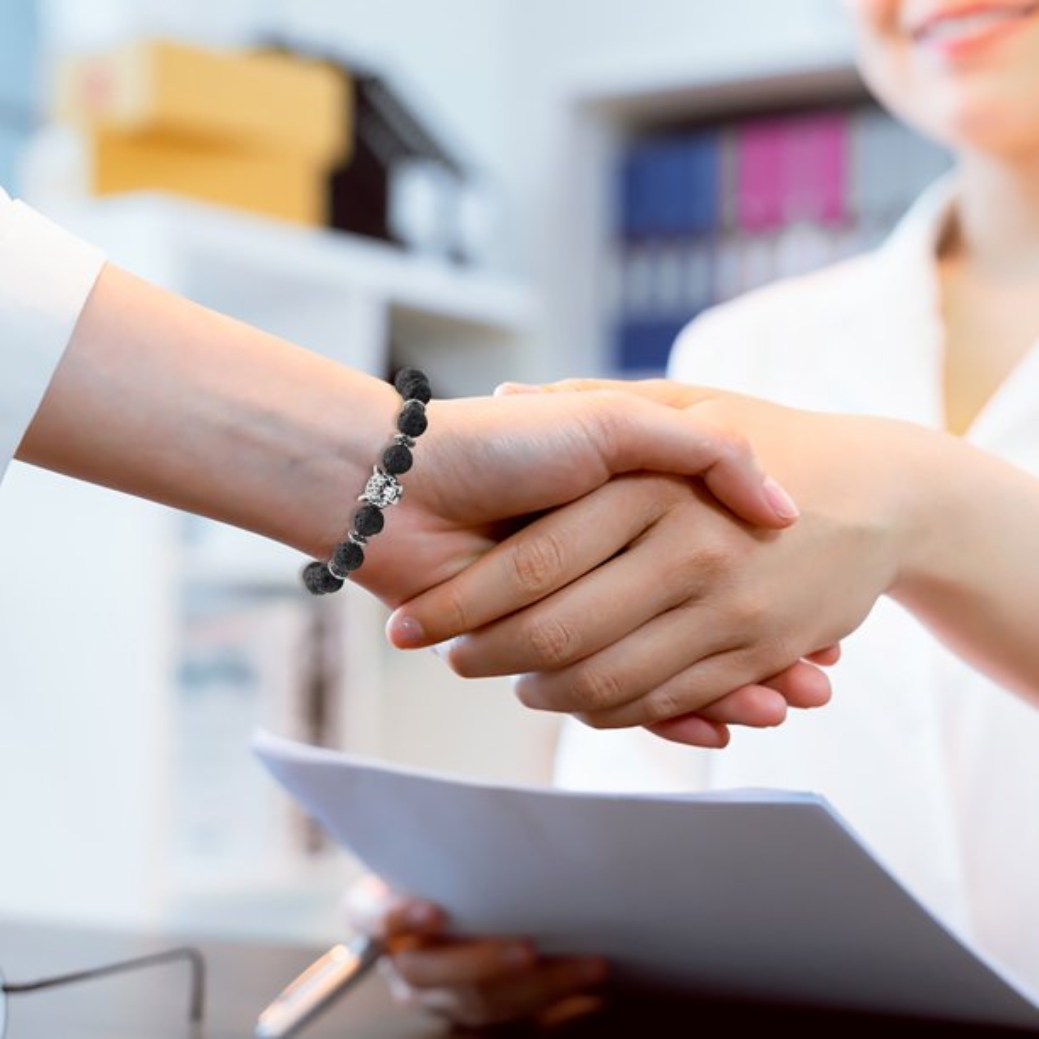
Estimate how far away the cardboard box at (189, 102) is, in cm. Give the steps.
Opposite edges: (63, 74), (350, 116)
Real size: about 36.9 cm
Size in pixels = sqrt((350 - 63)^2 + (116 - 74)^2) = 290 px
Focal length: about 1700 px
Depth = focal length * real size / size in pixels = 1700 * 36.9 / 290 = 216.3 cm
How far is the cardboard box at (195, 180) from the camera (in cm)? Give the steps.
Opposite edges: (91, 157), (328, 192)
Real size: about 31.1 cm
Size in pixels = sqrt((328 - 91)^2 + (192 - 157)^2) = 240 px
Depth = focal length * real size / size in pixels = 1700 * 31.1 / 240 = 220.3 cm
